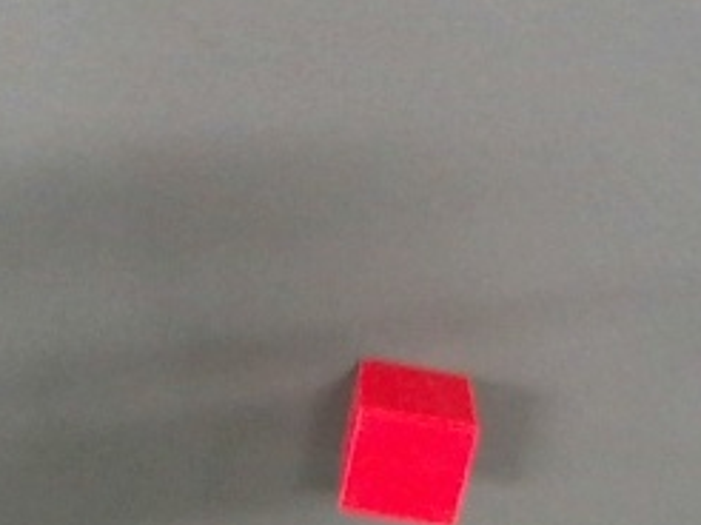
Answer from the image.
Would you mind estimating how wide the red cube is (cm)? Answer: About 3.6 centimetres.
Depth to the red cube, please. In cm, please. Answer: Close to 32.0 centimetres.
